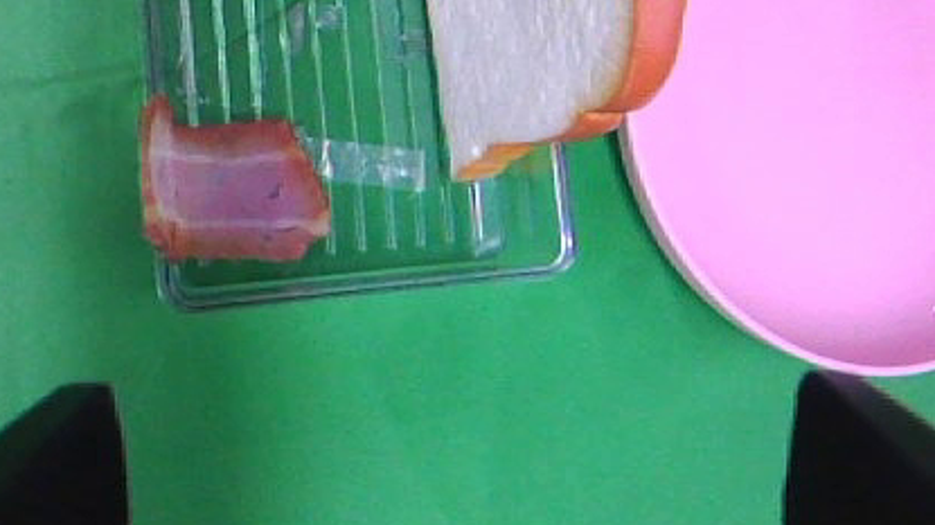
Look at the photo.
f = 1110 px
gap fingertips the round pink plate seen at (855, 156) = 37.5 cm
